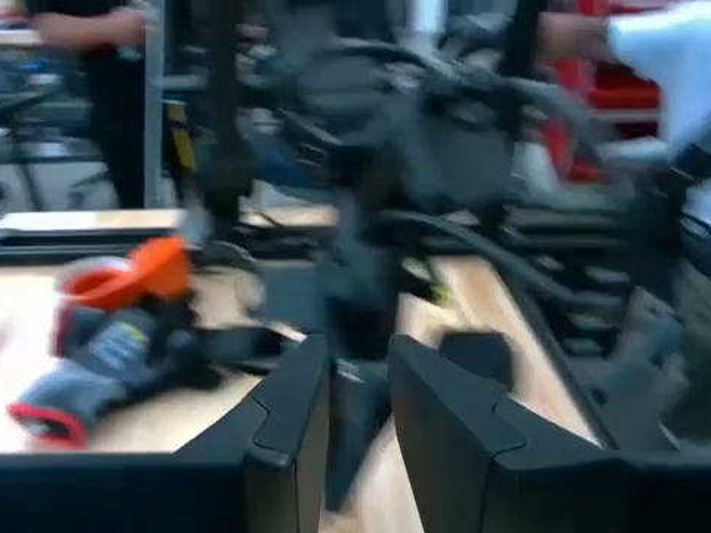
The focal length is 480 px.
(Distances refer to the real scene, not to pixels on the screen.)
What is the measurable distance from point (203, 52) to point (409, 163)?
35.4 cm

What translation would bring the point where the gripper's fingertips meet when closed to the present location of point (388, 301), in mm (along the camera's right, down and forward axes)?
(17, 0, 170)

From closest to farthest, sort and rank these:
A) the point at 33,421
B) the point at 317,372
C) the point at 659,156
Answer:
the point at 317,372 → the point at 33,421 → the point at 659,156

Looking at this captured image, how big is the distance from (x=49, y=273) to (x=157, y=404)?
12.74 inches

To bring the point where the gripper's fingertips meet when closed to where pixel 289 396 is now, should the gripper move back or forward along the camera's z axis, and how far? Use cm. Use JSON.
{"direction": "back", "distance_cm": 3.7}

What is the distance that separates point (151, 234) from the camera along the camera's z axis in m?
0.699

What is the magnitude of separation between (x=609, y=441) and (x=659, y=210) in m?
0.372

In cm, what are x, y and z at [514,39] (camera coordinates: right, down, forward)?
(17.5, -25.3, 54.8)

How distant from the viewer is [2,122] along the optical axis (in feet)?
4.664

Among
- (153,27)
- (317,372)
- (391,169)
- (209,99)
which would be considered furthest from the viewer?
(153,27)

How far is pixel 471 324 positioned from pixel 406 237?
301mm

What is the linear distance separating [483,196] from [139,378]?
1.134 feet

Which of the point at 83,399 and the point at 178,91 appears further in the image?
the point at 178,91

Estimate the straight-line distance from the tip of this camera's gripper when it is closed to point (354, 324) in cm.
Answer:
14.4

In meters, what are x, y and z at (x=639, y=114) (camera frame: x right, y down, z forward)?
(1.199, -0.645, 2.133)

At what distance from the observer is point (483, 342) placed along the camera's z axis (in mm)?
262

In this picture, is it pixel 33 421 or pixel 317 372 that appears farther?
pixel 33 421

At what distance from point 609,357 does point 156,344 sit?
65.6 cm

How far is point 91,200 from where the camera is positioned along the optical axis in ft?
8.071

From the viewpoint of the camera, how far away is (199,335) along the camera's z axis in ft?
1.485

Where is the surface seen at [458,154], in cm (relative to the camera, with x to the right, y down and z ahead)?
(5.4, -5.9, 26.0)

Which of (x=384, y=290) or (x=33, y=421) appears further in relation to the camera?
(x=33, y=421)

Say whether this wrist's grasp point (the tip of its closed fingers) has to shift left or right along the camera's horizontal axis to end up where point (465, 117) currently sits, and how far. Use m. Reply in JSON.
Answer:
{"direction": "right", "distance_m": 0.058}

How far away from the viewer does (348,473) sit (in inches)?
10.89

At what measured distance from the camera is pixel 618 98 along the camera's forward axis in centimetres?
210.8

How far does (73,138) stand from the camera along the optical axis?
2286 mm

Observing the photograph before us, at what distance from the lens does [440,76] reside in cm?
26.6
